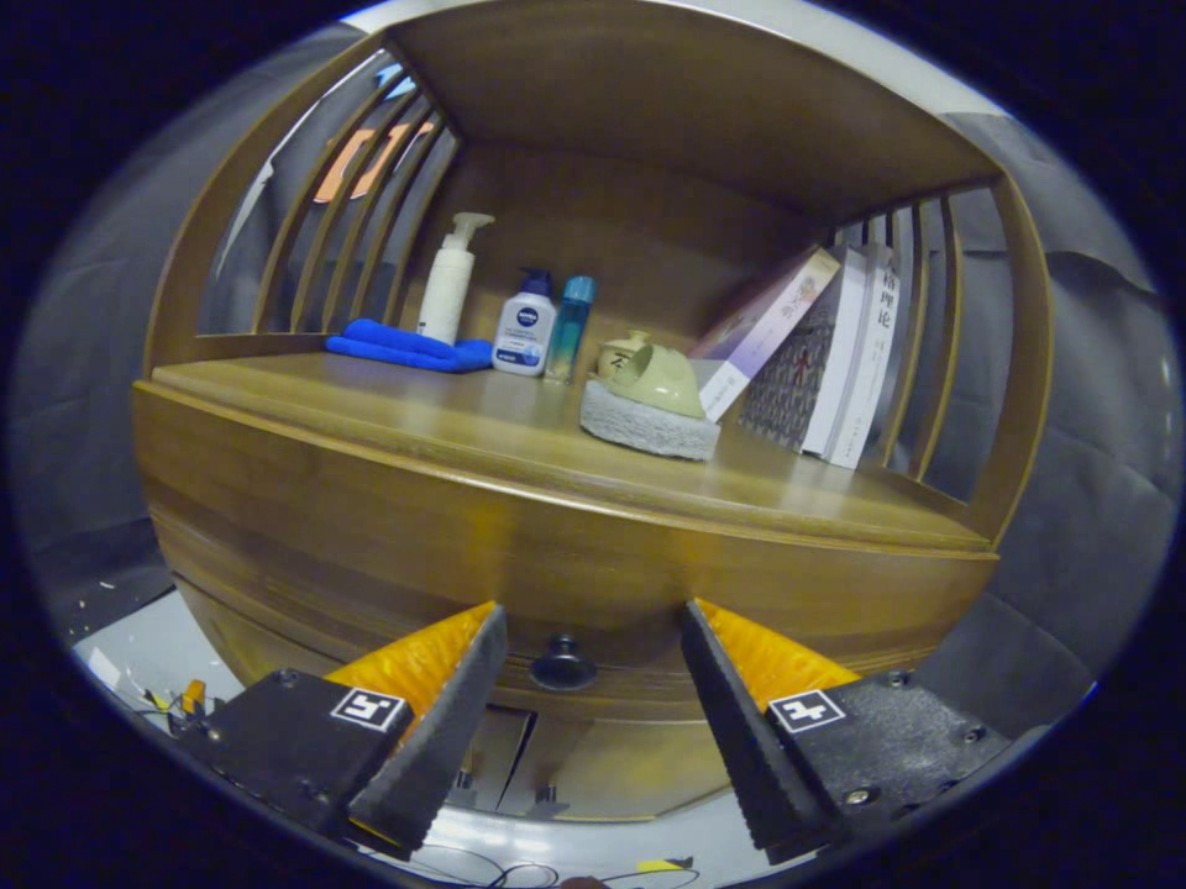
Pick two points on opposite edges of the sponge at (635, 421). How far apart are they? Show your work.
True size ≈ 6.9 cm
Edges: (582, 402), (713, 450)
Size in the image = sqrt((713 - 582)^2 + (450 - 402)^2) = 140 px
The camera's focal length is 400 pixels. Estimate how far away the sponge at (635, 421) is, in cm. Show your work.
Distance from the camera = focal length * true size / size in the image = 400 * 6.9 / 140 = 19.7 cm
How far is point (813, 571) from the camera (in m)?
0.137
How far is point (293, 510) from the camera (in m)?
0.123
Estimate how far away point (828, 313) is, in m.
0.316
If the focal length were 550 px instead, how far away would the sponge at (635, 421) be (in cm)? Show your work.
Distance from the camera = focal length * true size / size in the image = 550 * 6.9 / 140 = 27.1 cm
